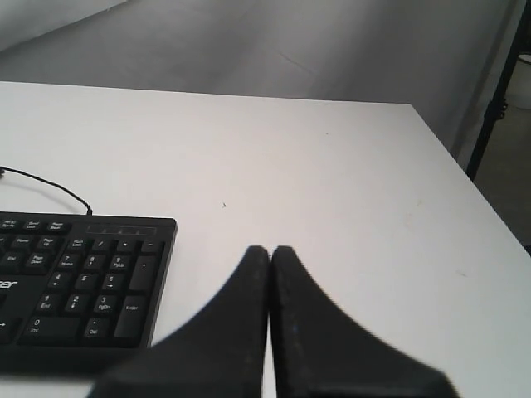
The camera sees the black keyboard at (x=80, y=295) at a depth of twenty-nine centimetres.
